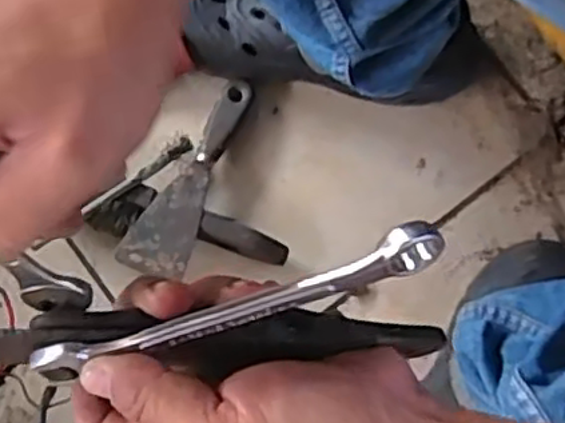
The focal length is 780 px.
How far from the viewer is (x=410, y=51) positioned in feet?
1.971

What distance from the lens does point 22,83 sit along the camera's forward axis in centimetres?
19.9

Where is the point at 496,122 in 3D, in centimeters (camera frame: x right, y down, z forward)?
(18.7, -8.4, 74.3)

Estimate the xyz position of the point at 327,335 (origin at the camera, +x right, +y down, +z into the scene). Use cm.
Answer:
(1.4, 4.3, 28.8)

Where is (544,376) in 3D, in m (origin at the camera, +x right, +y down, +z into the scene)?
(0.157, 0.100, 0.534)

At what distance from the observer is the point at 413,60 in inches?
23.92

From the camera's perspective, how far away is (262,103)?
2.316 feet

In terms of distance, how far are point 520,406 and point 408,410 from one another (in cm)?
26.5

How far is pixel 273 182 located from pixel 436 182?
14.3 centimetres

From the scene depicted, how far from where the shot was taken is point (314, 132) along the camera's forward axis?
0.719 metres

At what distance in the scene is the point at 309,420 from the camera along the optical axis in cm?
25.0

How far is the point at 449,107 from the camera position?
2.415ft

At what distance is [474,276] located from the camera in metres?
0.714

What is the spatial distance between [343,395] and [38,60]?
142 mm

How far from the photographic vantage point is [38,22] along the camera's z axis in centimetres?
20.6
